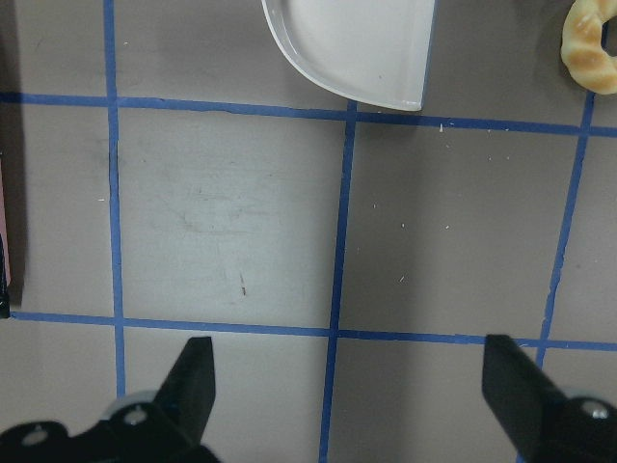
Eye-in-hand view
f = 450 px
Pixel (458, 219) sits 0.479 m from the camera.
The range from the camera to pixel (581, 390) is 0.529 m.
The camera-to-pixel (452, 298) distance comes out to 0.500 m.
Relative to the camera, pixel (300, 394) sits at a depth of 0.526 m.
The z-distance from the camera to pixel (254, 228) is 0.479 m.
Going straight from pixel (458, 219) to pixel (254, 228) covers 0.217 m.
